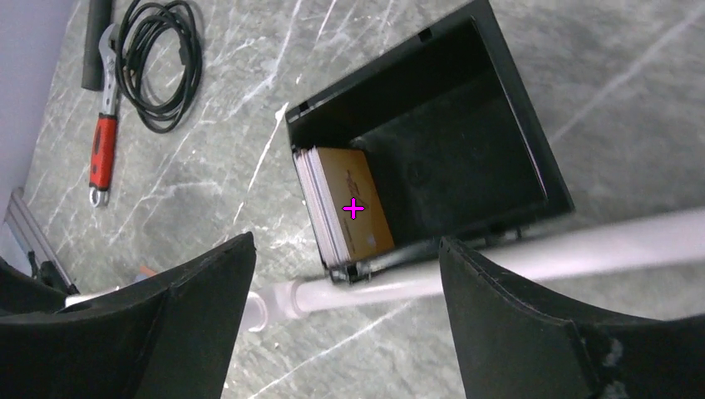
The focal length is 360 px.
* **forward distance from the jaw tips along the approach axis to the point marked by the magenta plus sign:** 0.086 m
